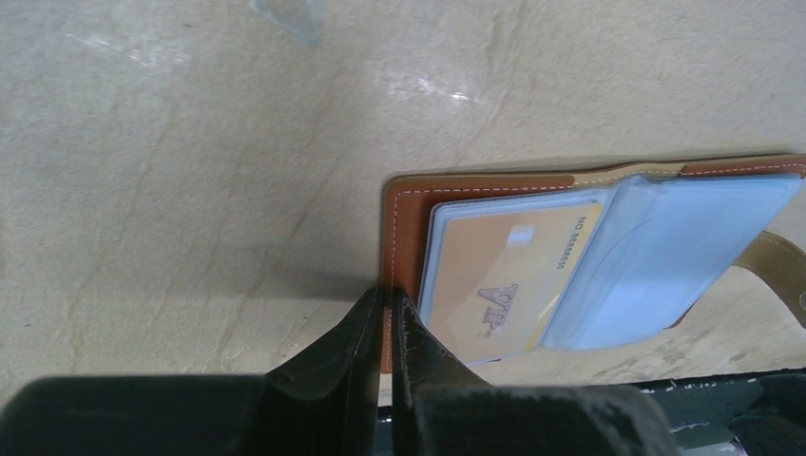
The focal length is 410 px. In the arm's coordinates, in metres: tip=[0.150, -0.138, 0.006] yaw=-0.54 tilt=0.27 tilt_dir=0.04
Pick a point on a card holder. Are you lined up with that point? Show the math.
Card holder: pixel (774, 258)
Where the gripper would land: (385, 292)
Gap right in the picture ≈ 0.167 m
Gap up in the picture ≈ -0.004 m
Picture right, in the arm's axes = (cos(yaw), sin(yaw)) = (cos(-0.54), sin(-0.54)) = (0.858, -0.514)
Picture up, in the arm's axes = (-sin(yaw), cos(yaw)) = (0.514, 0.858)
Move = gap right × picture right + gap up × picture up = 0.167 × (0.858, -0.514) + (-0.004) × (0.514, 0.858) = (0.141, -0.089) m
Target = tip + move = (0.150, -0.138) + (0.141, -0.089) = (0.291, -0.227) m
Distance to move = √(0.141² + (-0.089)²) = 0.167 m
Lined up (within 0.02 m)? 0.167 ≥ 0.02, so no
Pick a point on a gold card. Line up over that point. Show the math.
Gold card: pixel (510, 254)
Where the gripper would land: (385, 292)
Gap right in the picture ≈ 0.043 m
Gap up in the picture ≈ 0.019 m
Picture right, in the arm's axes = (cos(yaw), sin(yaw)) = (cos(-0.54), sin(-0.54)) = (0.858, -0.514)
Picture up, in the arm's axes = (-sin(yaw), cos(yaw)) = (0.514, 0.858)
Move = gap right × picture right + gap up × picture up = 0.043 × (0.858, -0.514) + 0.019 × (0.514, 0.858) = (0.047, -0.006) m
Target = tip + move = (0.150, -0.138) + (0.047, -0.006) = (0.197, -0.144) m
Distance to move = √(0.047² + (-0.006)²) = 0.047 m
Lined up before the move (within 0.02 m)? 0.047 ≥ 0.02, so no
